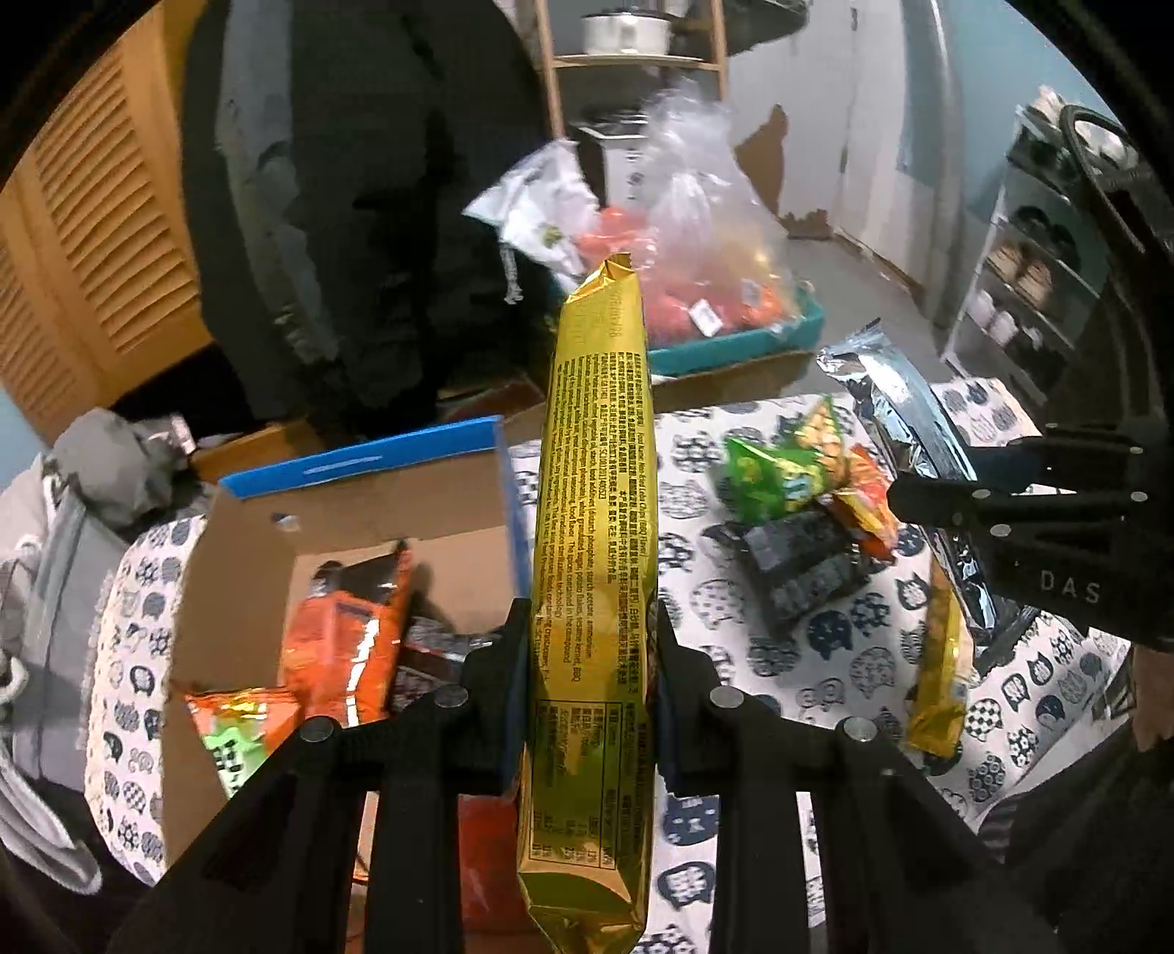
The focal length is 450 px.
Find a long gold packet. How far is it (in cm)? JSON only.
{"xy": [595, 558], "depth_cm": 10.6}
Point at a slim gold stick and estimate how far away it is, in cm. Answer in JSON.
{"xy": [936, 683], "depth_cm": 22.5}
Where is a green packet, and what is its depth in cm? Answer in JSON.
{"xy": [771, 470], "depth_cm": 31.2}
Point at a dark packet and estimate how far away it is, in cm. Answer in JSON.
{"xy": [800, 573], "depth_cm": 27.8}
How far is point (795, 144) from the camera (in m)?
1.18
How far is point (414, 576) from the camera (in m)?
0.33
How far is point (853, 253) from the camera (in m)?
1.44
